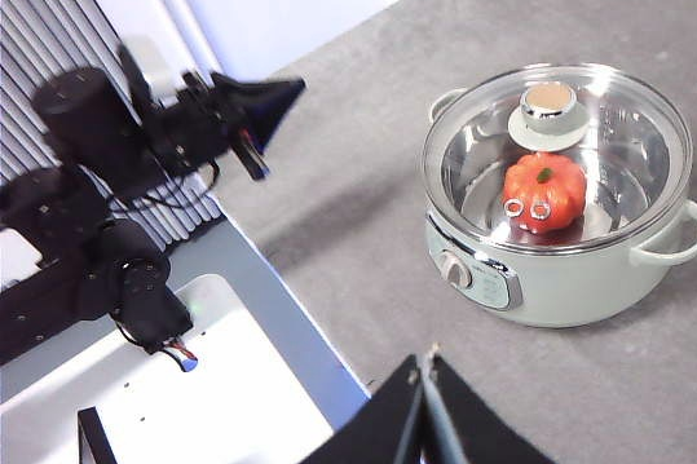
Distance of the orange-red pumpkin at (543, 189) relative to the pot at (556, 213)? 2.6 cm
